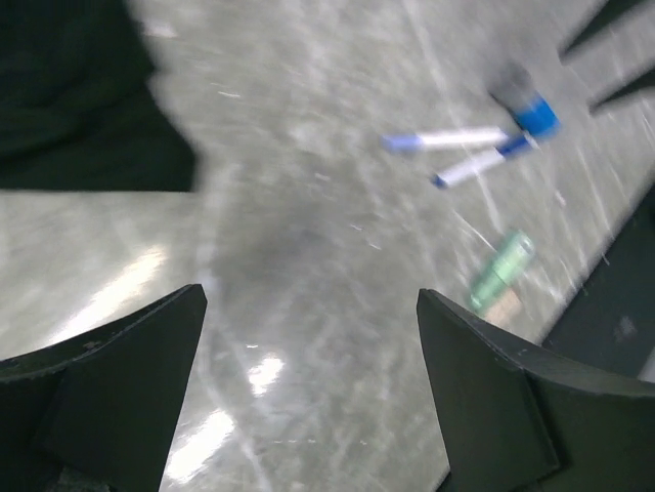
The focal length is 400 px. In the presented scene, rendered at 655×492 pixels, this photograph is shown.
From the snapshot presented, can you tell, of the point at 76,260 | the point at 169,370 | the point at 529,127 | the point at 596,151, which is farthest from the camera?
the point at 596,151

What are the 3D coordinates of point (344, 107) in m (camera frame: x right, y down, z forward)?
(0.015, -0.117, 0.332)

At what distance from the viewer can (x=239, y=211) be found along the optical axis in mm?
304

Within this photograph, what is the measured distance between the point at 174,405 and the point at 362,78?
299 millimetres

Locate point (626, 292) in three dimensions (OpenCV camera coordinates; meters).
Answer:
(0.312, 0.046, 0.411)

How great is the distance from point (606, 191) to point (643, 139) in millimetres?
82

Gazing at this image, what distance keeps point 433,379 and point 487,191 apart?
283mm

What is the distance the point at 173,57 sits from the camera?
295 mm

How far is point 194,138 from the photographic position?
297mm

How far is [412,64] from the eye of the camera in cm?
35.3

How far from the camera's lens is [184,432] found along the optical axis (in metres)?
0.29

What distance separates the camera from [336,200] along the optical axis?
32.7 cm

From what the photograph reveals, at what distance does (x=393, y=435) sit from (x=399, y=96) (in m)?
0.29

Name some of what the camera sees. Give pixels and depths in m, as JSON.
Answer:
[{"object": "black cloth", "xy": [72, 91], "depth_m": 0.254}]

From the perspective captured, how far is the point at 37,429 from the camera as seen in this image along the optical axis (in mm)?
64

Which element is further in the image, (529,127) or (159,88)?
(529,127)

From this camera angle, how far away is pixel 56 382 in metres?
0.07
